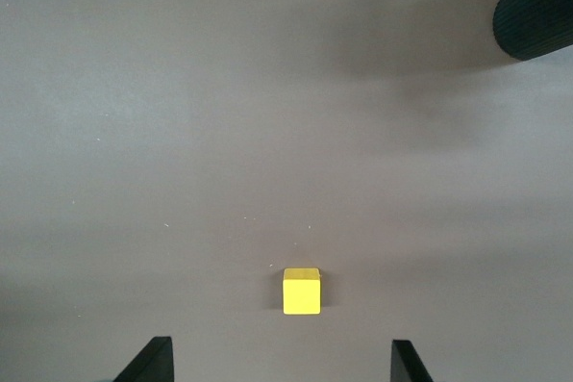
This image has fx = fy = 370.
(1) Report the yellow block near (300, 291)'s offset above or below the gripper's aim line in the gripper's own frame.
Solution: The TCP, moving up or down in gripper coordinates to center on the yellow block near (300, 291), needs to go 8.2 centimetres down.
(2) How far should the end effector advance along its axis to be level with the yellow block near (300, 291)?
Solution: The approach depth from the fingertips to the yellow block near (300, 291) is about 32.4 centimetres.
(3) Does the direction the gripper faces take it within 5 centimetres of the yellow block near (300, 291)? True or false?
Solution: False
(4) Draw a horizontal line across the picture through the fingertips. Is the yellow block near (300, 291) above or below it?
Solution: The yellow block near (300, 291) appears above the fingertips in the picture.
